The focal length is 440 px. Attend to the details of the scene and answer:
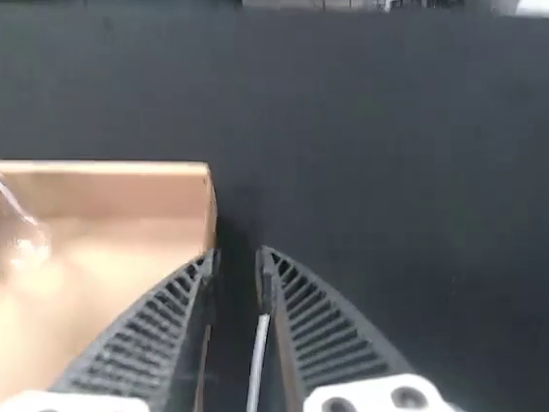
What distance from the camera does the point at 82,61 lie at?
1.116 ft

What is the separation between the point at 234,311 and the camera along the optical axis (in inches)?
9.78

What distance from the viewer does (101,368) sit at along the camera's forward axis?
0.09 metres

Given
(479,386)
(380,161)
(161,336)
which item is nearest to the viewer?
(161,336)

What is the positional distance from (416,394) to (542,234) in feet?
0.77

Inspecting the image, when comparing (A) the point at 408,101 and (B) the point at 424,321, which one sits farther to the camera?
(A) the point at 408,101

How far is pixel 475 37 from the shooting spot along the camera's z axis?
34.6 centimetres

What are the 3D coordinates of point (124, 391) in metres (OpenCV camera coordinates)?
(-0.028, 0.034, 0.082)

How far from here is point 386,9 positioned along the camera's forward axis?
361mm

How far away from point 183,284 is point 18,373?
174 mm

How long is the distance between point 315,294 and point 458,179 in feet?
0.70

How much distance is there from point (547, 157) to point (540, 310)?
4.14 inches

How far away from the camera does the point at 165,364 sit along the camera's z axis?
0.09 metres

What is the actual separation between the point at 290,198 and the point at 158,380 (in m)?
0.20

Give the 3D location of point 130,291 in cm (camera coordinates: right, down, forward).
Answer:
(-8.3, 4.9, 25.2)

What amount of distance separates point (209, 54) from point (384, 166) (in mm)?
163

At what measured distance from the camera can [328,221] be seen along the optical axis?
274 millimetres

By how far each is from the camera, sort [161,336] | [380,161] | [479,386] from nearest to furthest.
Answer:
[161,336] < [479,386] < [380,161]

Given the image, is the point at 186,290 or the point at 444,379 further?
the point at 444,379

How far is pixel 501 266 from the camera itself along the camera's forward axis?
26.2cm

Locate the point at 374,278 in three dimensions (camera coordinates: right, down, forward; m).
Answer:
(0.058, 0.042, 0.258)

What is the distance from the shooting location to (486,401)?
23.1 centimetres
